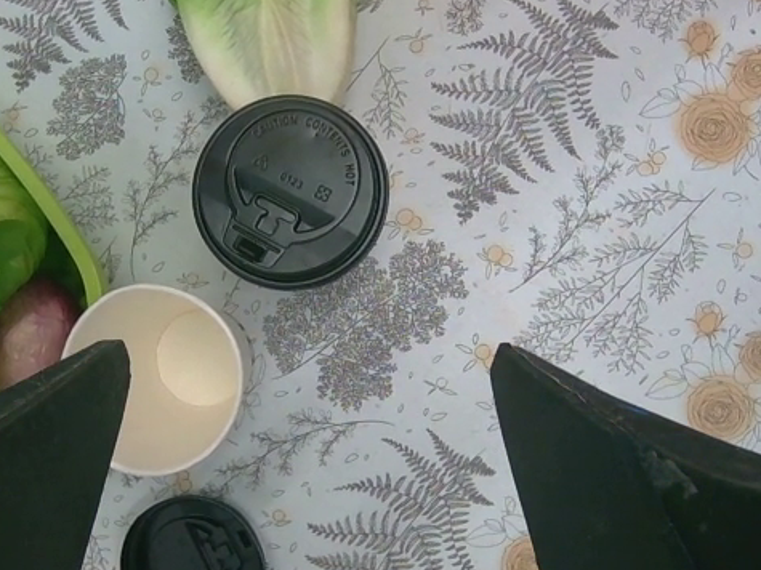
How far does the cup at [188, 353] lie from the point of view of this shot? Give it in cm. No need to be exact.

I'd say 39 centimetres.

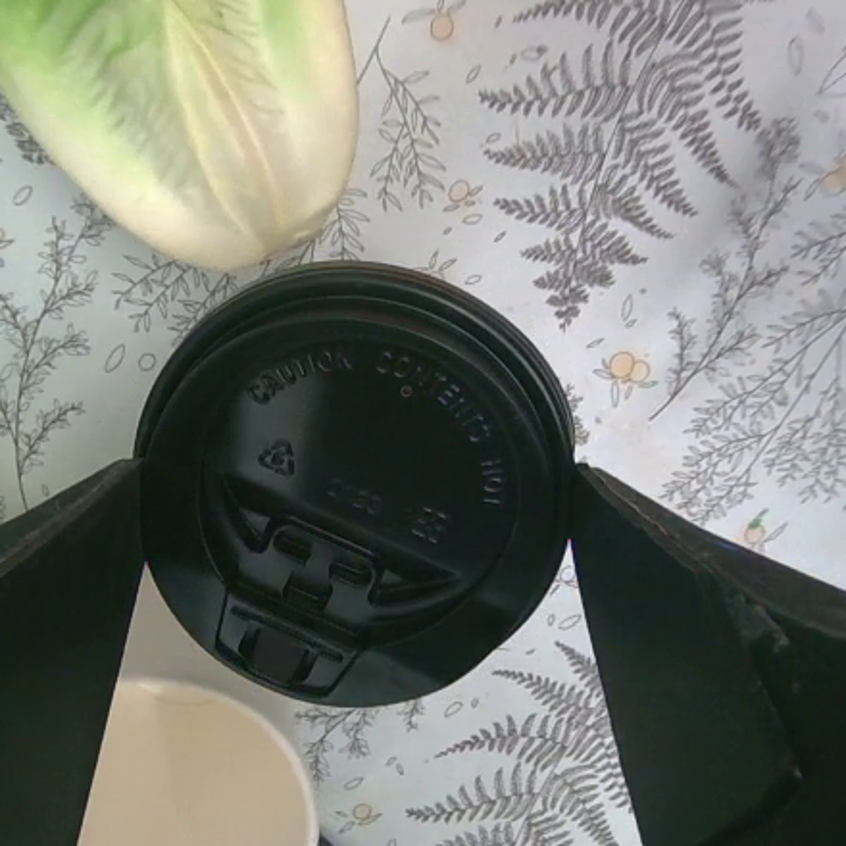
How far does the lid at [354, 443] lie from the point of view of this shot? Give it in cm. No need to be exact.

I'd say 14 centimetres.

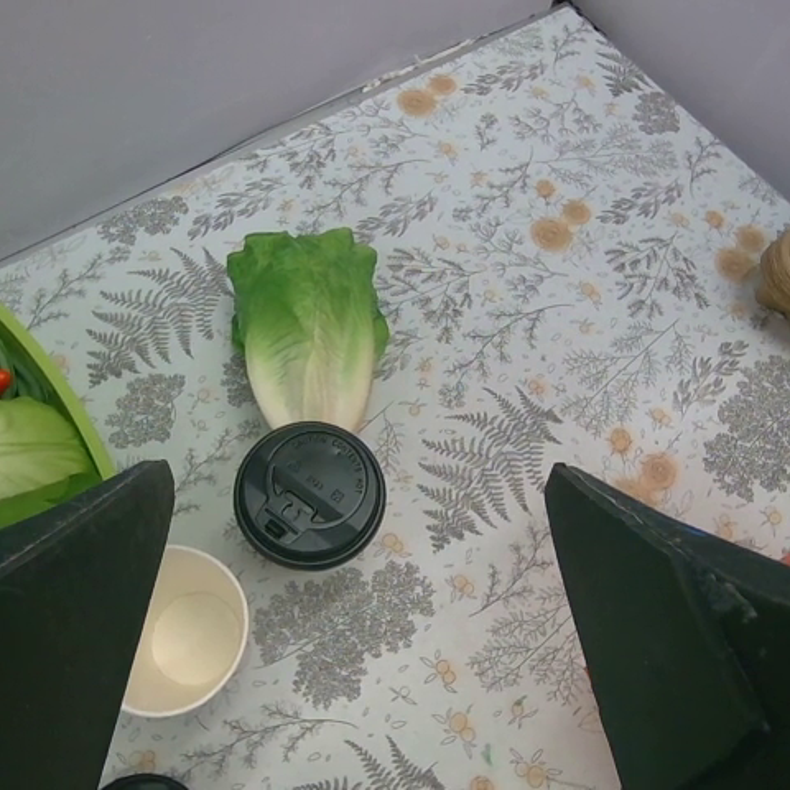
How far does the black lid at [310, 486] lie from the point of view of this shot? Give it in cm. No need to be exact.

I'd say 38 centimetres.

